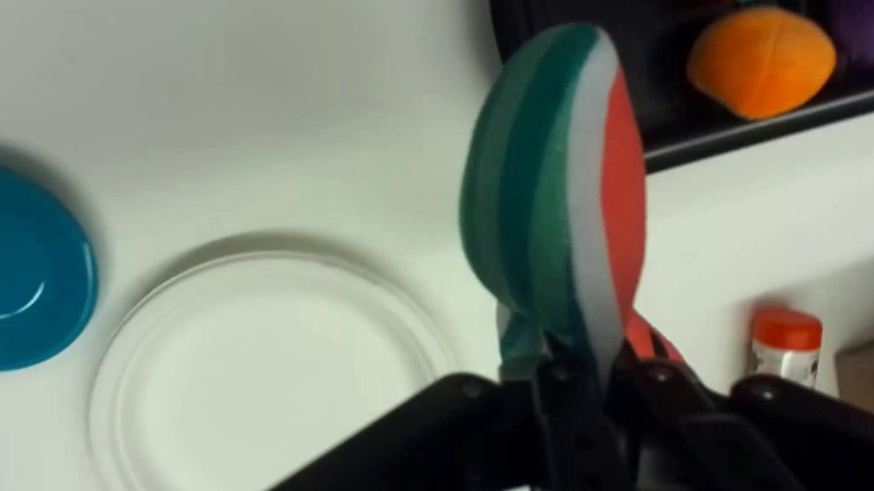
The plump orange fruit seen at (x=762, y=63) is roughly 5.6 centimetres across.
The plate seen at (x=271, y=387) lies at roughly 32.1 centimetres from the camera.
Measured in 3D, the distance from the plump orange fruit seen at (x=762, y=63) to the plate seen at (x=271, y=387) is 27.5 centimetres.
